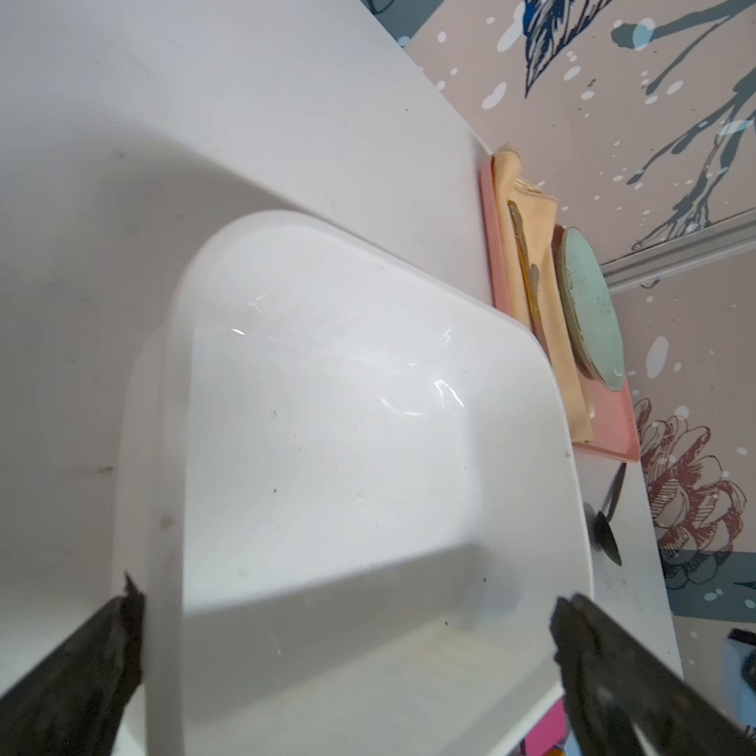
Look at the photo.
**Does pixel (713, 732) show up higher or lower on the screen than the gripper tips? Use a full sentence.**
Pixel (713, 732) is lower in the image.

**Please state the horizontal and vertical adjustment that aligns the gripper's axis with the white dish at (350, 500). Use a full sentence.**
To center the white dish at (350, 500) on the tool axis, the gripper moves 2 millimeters right and 56 millimeters down.

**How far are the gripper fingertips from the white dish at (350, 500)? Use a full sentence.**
Measured at the fingertips, my distance to the white dish at (350, 500) is 109 millimeters.

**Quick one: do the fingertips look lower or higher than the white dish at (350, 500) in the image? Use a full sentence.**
In the image, the fingertips appear lower than the white dish at (350, 500).

